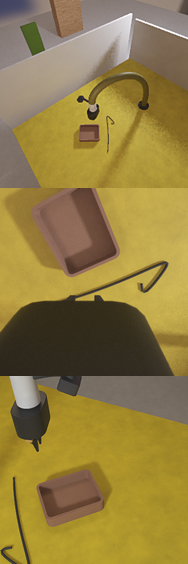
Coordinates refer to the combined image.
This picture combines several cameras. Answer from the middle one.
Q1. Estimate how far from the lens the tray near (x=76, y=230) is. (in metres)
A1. I'd say 0.340 metres.

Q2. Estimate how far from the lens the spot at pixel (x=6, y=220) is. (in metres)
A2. I'd say 0.334 metres.

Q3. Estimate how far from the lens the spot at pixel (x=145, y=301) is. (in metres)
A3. I'd say 0.416 metres.

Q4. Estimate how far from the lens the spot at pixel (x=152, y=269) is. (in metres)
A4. I'd say 0.380 metres.

